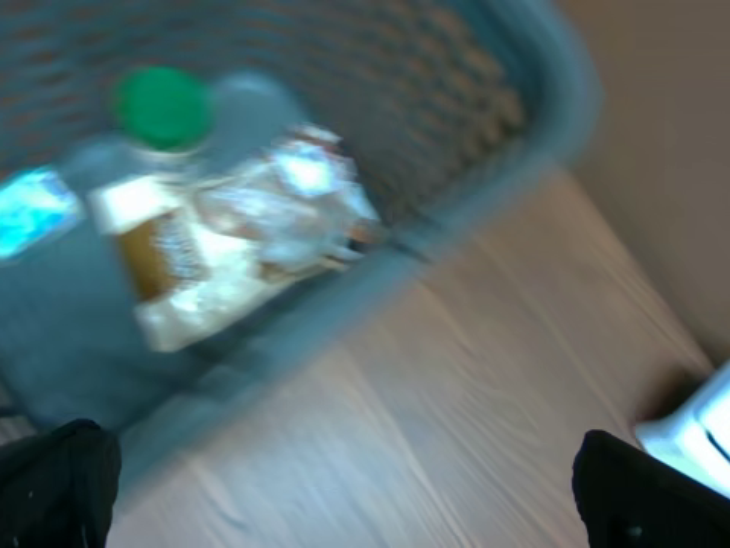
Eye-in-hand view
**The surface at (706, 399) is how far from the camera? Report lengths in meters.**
0.518 meters from the camera.

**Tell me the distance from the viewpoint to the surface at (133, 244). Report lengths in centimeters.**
Around 41.5 centimeters.

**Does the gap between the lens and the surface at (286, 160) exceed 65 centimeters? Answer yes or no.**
No.

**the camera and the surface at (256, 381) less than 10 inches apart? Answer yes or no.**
Yes.

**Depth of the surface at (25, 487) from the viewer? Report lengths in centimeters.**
It's roughly 6.9 centimeters from the lens.

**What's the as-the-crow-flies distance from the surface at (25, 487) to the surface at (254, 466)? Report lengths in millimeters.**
They're about 400 millimeters apart.

